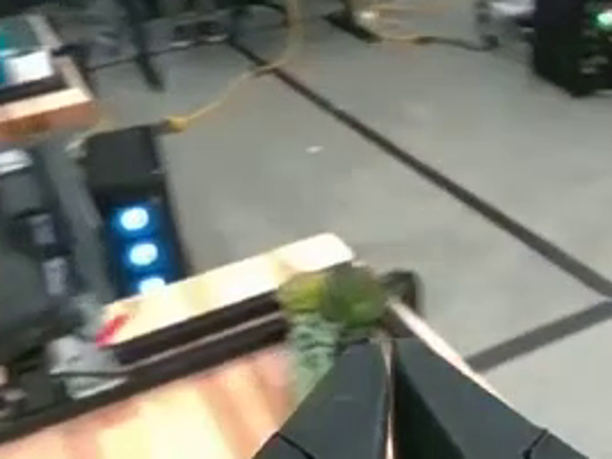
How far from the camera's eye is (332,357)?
73.4cm

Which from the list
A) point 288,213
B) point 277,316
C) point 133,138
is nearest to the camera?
point 277,316

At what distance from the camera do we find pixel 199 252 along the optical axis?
2684 millimetres

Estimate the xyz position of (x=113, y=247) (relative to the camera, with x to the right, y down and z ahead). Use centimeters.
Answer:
(-55.7, 5.4, 217.7)

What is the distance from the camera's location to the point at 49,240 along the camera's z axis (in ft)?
7.351

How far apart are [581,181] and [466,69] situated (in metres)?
1.414

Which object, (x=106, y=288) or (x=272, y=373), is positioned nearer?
(x=272, y=373)

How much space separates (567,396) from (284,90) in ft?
8.697

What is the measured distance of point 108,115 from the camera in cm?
403.9

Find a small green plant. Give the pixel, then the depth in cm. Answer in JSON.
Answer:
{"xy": [339, 298], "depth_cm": 74.0}

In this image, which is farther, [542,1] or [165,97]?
[165,97]

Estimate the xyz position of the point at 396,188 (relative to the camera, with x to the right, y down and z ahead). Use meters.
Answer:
(0.355, -0.160, 2.930)

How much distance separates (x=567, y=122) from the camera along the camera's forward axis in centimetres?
327.4

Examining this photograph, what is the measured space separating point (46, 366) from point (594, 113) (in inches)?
120.77

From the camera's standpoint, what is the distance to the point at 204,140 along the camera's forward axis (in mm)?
3597

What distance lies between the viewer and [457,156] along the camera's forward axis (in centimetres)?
310.8

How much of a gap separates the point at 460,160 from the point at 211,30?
8.122ft

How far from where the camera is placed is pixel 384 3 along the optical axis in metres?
5.237
